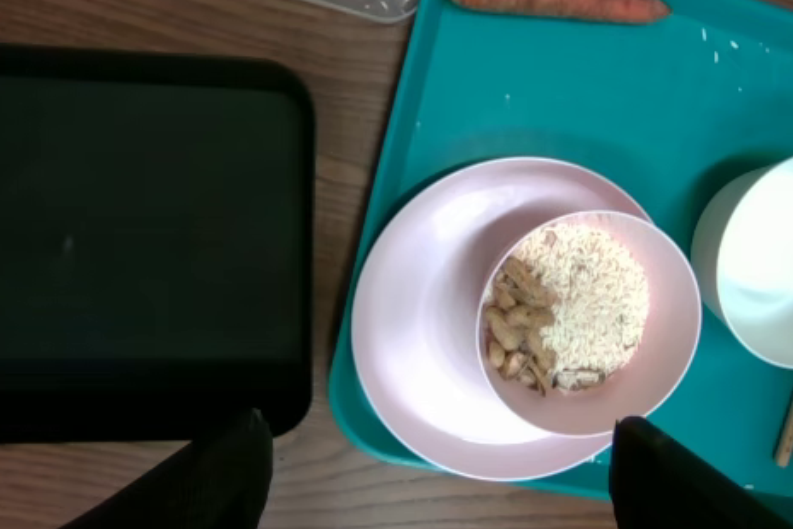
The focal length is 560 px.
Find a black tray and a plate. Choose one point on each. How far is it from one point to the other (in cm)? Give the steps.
Black tray: pixel (84, 241), depth ≈ 29.1 cm
Plate: pixel (427, 326), depth ≈ 31.3 cm
Gap in the image plane ≈ 18.7 cm
Depth gap = 31.3 - 29.1 = 2.2 cm
Distance = √(gap in the image plane² + depth gap²) = √(18.7² + 2.2²) = 18.8 cm
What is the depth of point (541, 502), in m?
0.352
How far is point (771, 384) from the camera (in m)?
0.356
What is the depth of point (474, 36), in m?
0.299
